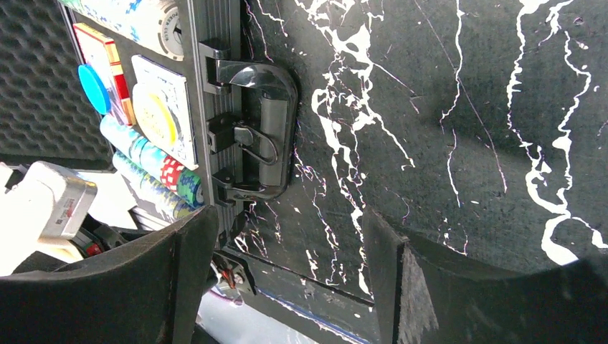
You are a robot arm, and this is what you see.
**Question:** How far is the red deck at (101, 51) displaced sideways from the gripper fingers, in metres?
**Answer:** 0.181 m to the left

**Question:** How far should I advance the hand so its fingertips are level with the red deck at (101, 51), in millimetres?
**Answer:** about 196 mm

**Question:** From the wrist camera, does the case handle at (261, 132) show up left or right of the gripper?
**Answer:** left

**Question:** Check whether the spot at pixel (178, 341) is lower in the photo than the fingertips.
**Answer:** yes

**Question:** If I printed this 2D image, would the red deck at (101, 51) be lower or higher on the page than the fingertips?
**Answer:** higher

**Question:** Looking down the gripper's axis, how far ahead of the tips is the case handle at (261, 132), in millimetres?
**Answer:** about 108 mm

